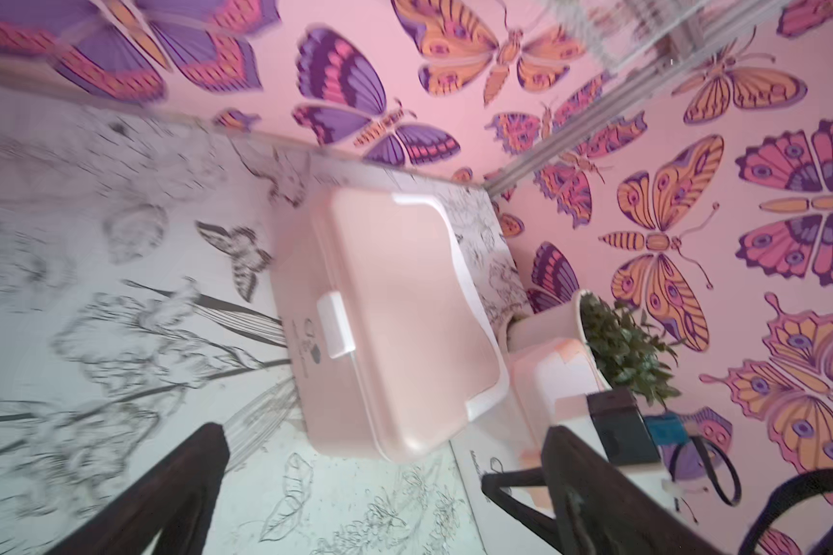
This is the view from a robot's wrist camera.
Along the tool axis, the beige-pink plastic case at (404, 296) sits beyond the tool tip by 177 mm.
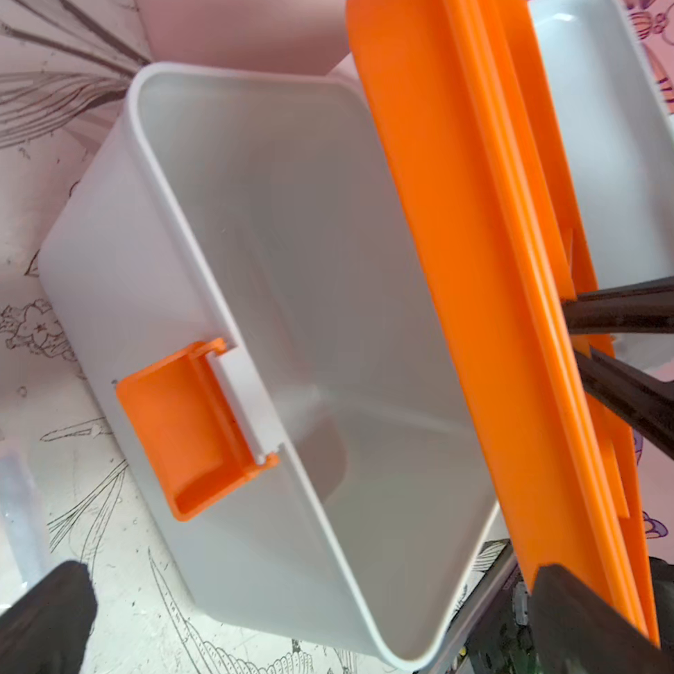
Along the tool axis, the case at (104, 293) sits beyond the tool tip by 112 mm.
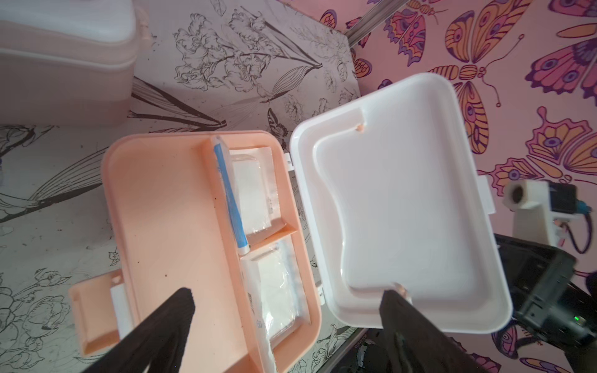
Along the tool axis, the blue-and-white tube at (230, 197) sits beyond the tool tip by 94 mm.
